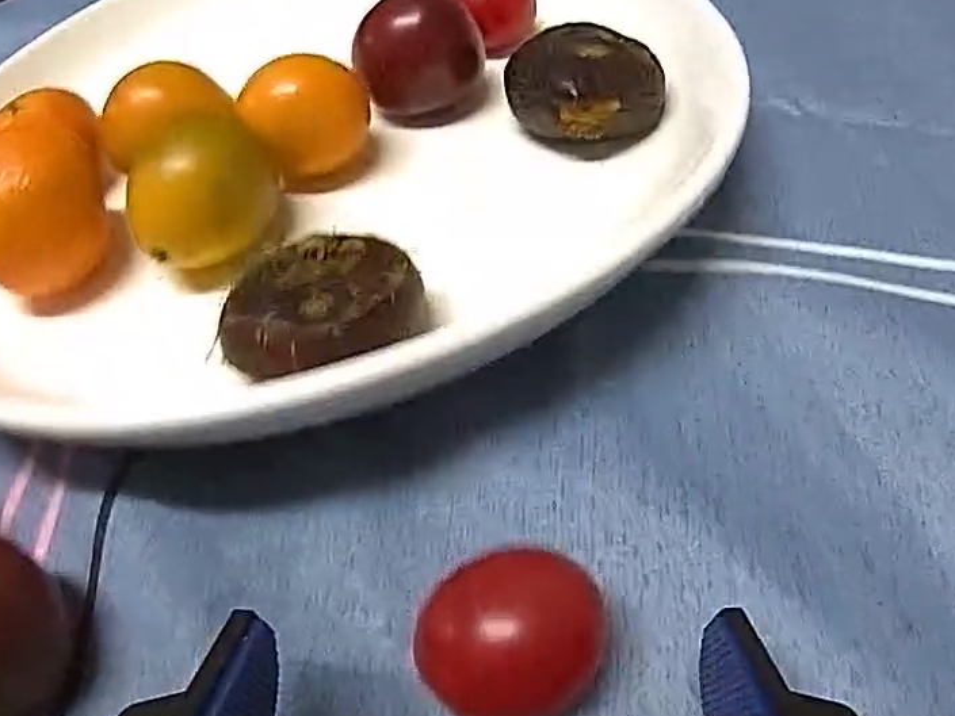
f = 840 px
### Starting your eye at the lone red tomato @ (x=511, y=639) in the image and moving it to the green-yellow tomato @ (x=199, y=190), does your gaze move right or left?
Left.

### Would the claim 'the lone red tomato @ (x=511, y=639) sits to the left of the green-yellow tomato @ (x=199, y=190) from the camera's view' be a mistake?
Yes.

